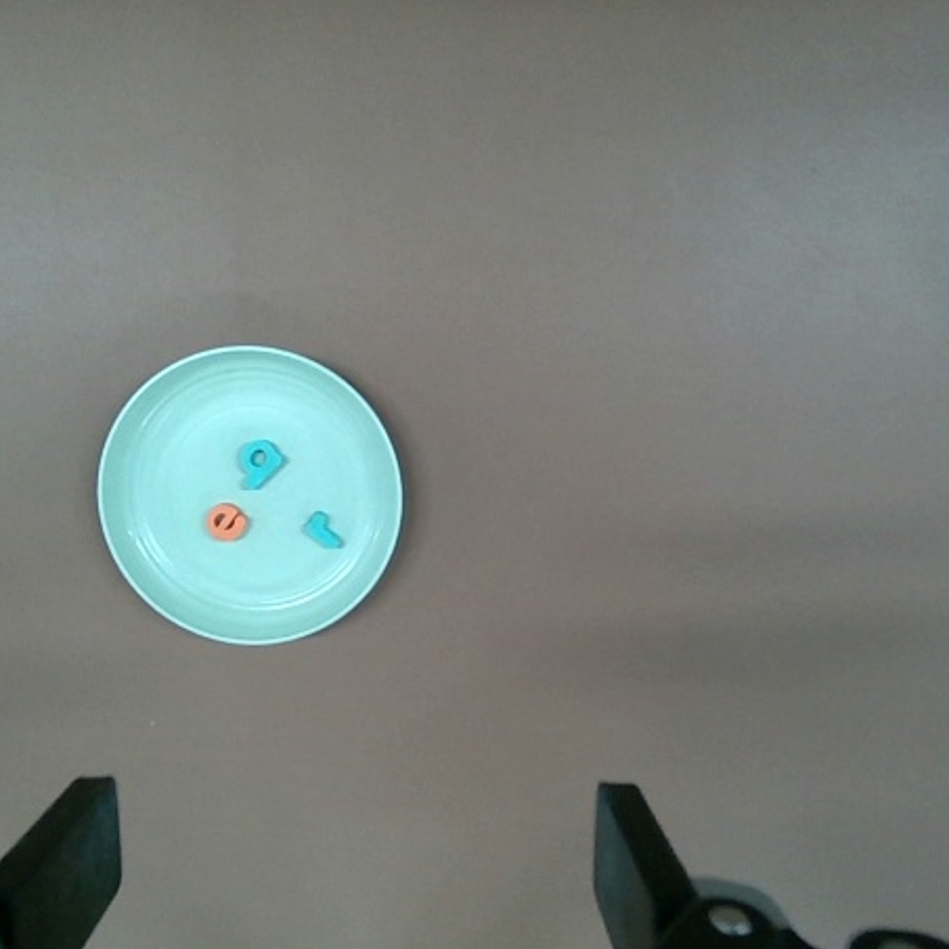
To line the gripper up with the round pale mint-green plate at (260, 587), it needs to move 0.09 meters left.
Moving straight along its axis, the tool tip reaches the level of the round pale mint-green plate after 0.40 meters.
